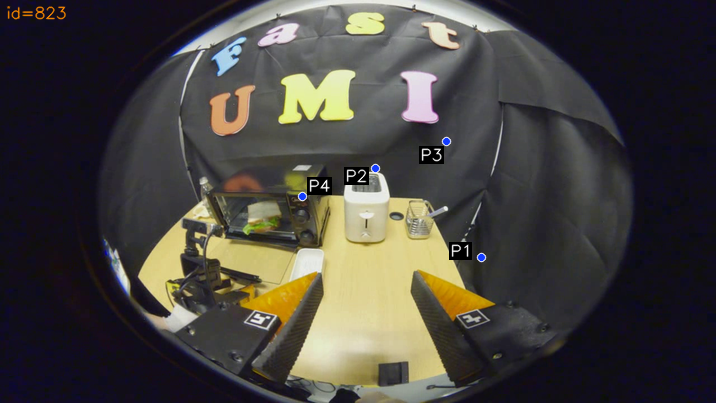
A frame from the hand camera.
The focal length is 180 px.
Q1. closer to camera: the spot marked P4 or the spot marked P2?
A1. Of the two, the spot marked P4 and the spot marked P2, the one nearest the camera is the spot marked P4.

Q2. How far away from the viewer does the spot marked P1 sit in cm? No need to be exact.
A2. In camera coordinates, the spot marked P1 has a depth of 80 cm.

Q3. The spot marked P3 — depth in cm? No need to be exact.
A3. The spot marked P3 has a depth from the camera of 71 cm.

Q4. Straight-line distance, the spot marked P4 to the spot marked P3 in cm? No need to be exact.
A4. The spot marked P3 lies at a distance from the spot marked P4 of about 69 cm.

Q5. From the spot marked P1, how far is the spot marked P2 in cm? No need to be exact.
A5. From the spot marked P1 to the spot marked P2 it is 81 cm.

